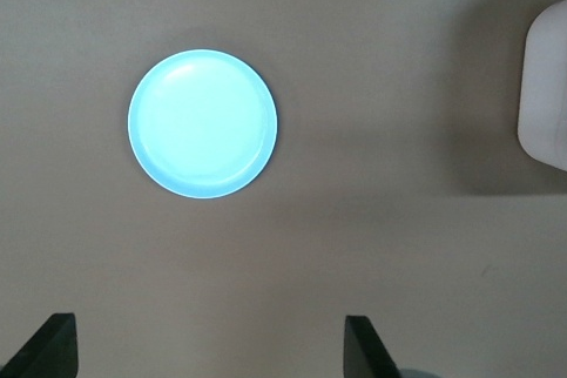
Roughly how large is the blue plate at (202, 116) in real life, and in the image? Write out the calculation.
True size ≈ 18.5 cm
Edge pixels: (202, 49), (202, 197)
Apparent size = 197 - 49 = 148 px
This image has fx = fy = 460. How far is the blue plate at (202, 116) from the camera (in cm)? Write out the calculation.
Distance = focal length · true size / apparent size = 460 · 18.5 / 148 = 57.5 cm
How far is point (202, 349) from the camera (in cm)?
64.7
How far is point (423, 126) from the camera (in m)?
0.584
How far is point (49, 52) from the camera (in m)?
0.566
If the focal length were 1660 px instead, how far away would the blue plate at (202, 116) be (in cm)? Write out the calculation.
Distance = focal length · true size / apparent size = 1660 · 18.5 / 148 = 207.5 cm
